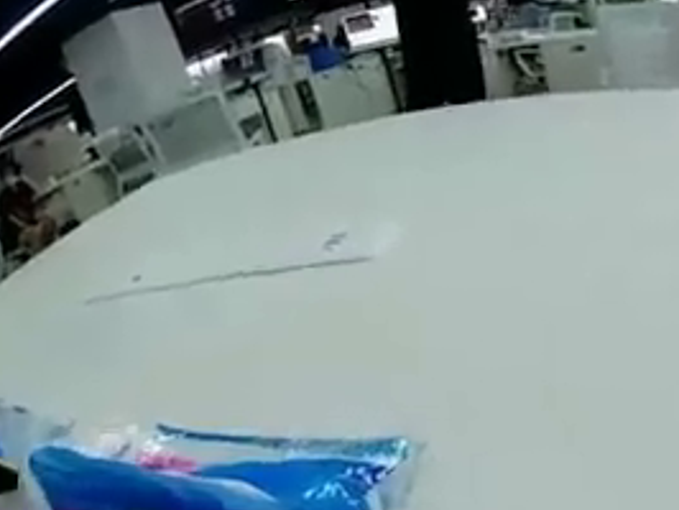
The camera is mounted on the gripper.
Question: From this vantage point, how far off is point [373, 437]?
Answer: 19.0 cm, roughly.

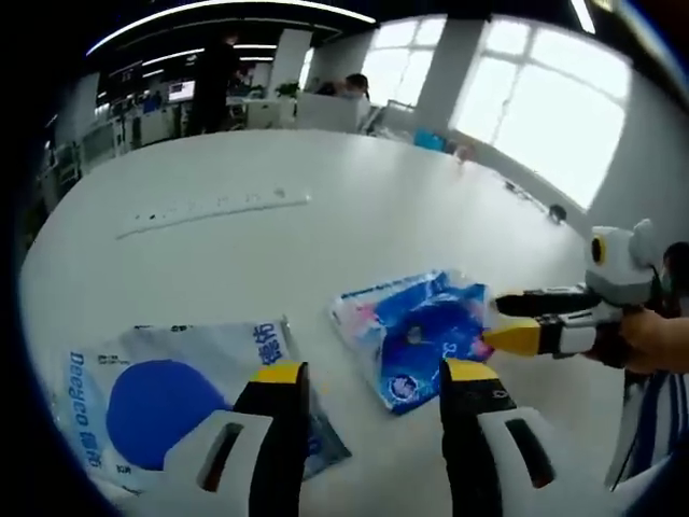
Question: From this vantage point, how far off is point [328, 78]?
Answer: 371.8 cm, roughly.

